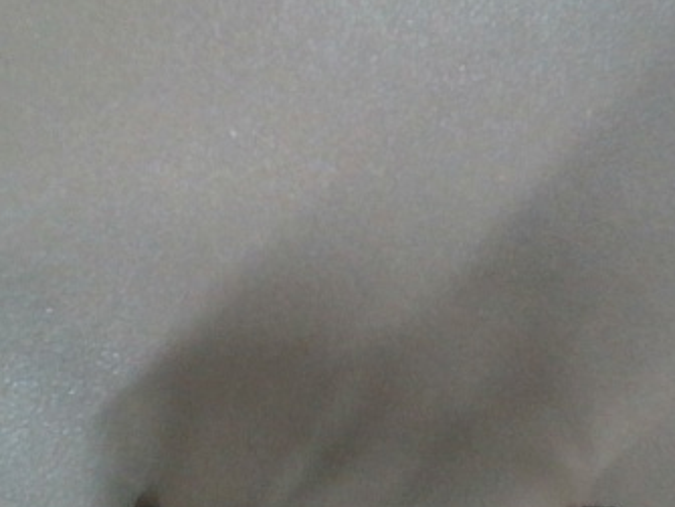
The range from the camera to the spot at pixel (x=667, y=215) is 14 cm.
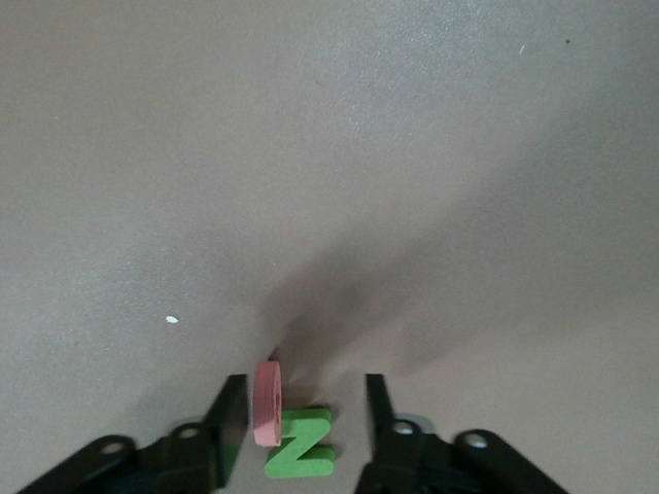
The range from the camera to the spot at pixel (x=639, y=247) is 17 cm.
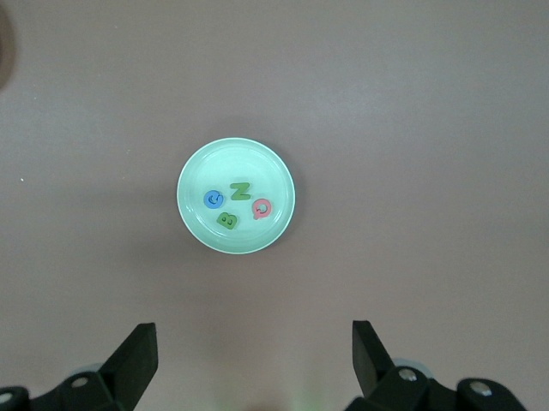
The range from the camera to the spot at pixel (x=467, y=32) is 52 cm.
